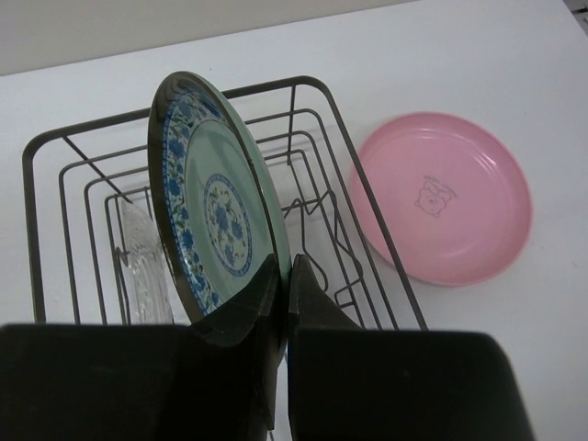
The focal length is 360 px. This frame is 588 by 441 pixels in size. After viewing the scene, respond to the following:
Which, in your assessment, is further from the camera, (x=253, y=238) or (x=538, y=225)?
(x=538, y=225)

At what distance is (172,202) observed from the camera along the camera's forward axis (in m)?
0.223

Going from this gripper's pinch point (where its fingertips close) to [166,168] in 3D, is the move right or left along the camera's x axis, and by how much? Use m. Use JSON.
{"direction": "left", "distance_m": 0.075}

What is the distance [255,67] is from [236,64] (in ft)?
0.080

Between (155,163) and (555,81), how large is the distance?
1.711 feet

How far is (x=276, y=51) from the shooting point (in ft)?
1.506

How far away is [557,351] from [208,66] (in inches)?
19.75

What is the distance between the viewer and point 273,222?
12.3 cm

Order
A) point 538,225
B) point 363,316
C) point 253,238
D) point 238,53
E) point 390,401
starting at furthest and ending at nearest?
point 238,53 → point 538,225 → point 363,316 → point 253,238 → point 390,401

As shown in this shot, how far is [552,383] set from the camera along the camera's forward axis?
34.9cm

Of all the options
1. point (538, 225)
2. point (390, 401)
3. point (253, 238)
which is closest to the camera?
point (390, 401)

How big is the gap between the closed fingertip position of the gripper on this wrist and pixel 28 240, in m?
0.216

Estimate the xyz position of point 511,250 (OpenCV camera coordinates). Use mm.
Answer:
(220, 34, 375)

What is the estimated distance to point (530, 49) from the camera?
0.492 meters

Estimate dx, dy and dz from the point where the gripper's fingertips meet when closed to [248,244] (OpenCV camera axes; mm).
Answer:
(-20, -6, 26)

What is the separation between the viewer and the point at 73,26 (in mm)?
390

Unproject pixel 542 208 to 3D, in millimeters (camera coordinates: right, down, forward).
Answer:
(278, -11, 412)

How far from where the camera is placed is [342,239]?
38.1cm

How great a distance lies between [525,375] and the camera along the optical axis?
350mm

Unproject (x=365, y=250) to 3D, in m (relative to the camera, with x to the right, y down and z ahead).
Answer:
(0.066, 0.034, 0.378)

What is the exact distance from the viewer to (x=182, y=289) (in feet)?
0.753

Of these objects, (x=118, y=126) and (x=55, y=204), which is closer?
(x=55, y=204)

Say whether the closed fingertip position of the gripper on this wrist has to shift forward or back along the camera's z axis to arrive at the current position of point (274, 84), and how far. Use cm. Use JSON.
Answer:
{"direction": "forward", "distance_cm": 16.2}

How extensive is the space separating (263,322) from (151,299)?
309 millimetres

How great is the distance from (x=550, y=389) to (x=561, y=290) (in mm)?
101

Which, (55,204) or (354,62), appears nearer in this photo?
(55,204)
